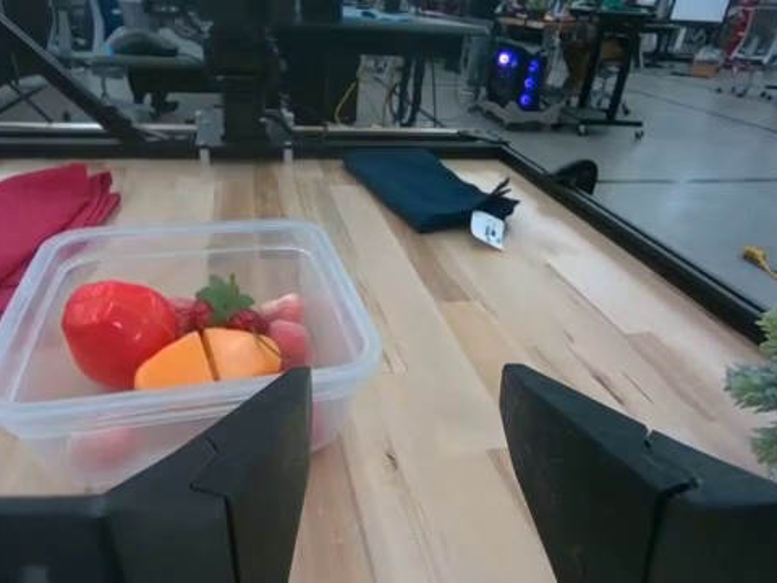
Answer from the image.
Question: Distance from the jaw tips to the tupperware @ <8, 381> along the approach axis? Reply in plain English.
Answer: Roughly 0.091 metres ahead of the tips.

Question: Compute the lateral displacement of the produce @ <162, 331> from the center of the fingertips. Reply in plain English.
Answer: Roughly 0.120 metres left for the produce @ <162, 331>.

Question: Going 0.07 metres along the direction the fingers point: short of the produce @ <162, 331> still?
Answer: Yes

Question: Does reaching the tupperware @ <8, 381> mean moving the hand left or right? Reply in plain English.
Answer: The answer is left.

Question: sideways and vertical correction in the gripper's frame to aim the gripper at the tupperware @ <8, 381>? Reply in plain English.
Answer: It's 0.154 metres left and 0.053 metres down in the gripper's frame.

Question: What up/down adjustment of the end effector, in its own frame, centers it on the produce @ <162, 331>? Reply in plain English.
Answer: The TCP, moving up or down in the gripper's frame to center on the produce @ <162, 331>, needs to go 0.066 metres down.

